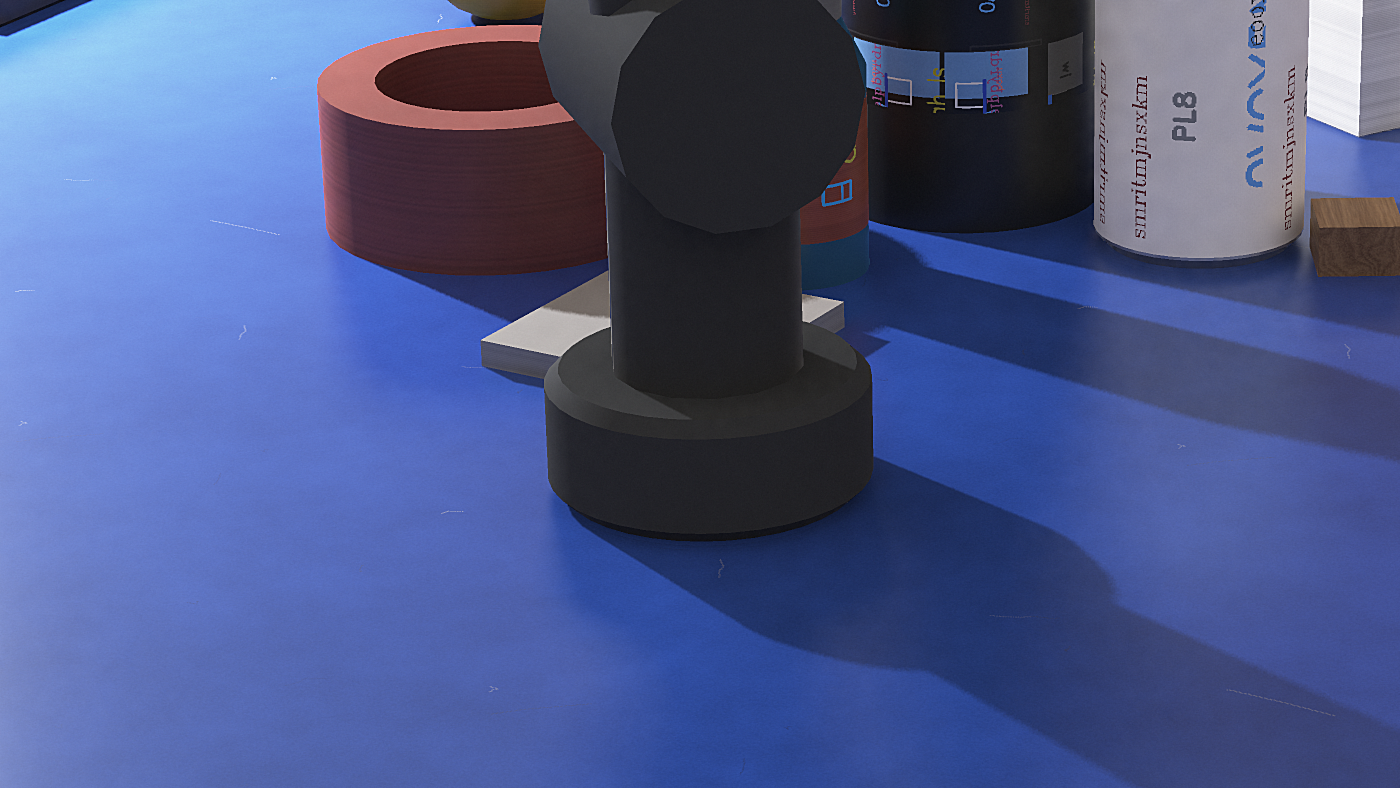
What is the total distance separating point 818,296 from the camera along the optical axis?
50.44 inches

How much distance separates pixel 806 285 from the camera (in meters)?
1.29

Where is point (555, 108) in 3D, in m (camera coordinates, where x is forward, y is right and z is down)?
(1.308, -0.045, -0.090)

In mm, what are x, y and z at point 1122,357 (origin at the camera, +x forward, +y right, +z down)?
(1226, 124, -11)

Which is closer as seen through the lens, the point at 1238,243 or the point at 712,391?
the point at 712,391

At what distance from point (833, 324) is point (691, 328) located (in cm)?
15.2

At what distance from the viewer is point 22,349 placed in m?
1.26

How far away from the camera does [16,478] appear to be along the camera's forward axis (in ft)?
3.82

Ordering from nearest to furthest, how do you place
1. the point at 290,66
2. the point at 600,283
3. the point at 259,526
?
the point at 259,526, the point at 600,283, the point at 290,66

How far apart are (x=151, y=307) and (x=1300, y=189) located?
0.36 meters

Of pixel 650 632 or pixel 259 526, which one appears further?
pixel 259 526

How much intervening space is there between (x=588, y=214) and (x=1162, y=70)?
185 mm

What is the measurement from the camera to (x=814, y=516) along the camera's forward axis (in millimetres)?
1113

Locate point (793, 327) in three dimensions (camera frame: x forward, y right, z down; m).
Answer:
(1.120, 0.025, -0.018)

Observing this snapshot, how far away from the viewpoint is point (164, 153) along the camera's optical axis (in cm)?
143.1

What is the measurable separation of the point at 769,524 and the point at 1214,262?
243 millimetres

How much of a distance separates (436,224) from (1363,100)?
12.80 inches

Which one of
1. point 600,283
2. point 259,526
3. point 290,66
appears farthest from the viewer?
point 290,66

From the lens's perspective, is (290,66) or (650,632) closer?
(650,632)

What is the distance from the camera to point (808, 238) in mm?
1280

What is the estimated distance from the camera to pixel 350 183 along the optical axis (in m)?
1.32

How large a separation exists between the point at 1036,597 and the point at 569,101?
0.18 meters

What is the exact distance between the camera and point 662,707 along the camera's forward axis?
1017 mm
